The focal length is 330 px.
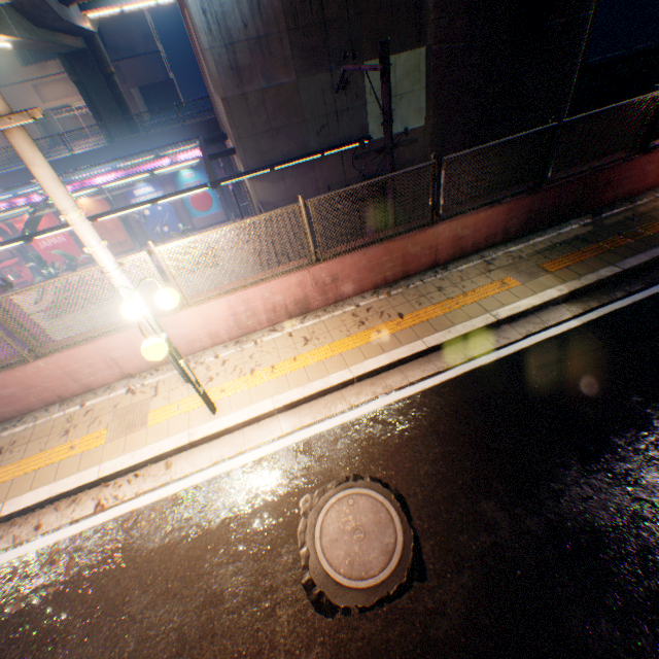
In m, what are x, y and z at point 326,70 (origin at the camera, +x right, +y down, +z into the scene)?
(-0.11, -10.81, 13.76)

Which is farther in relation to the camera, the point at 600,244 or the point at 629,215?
the point at 629,215

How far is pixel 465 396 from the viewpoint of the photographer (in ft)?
16.6

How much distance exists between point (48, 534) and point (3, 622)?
92 cm

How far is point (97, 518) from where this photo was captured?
465cm

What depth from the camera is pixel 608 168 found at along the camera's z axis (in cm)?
720

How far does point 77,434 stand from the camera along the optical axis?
5.58 metres

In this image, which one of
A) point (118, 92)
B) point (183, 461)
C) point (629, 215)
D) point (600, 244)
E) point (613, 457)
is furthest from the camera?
point (118, 92)

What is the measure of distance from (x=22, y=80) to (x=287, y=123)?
125ft

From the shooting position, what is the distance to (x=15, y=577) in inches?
168

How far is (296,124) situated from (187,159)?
44.1ft

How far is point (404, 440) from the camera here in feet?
15.4

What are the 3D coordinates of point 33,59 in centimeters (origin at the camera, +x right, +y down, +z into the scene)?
(-2962, -2704, 3297)

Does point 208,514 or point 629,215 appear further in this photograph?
point 629,215

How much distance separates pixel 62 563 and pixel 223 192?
25.0m

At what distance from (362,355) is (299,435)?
1.71 metres

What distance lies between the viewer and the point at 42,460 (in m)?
5.28

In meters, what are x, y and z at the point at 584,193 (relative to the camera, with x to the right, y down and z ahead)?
(5.72, -3.06, 7.39)

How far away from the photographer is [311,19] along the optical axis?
12.6 metres

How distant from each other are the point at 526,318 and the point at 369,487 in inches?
164

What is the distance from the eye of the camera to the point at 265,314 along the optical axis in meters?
6.51

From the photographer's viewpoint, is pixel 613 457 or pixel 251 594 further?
pixel 613 457

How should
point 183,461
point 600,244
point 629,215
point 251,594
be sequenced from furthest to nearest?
point 629,215 > point 600,244 > point 183,461 > point 251,594
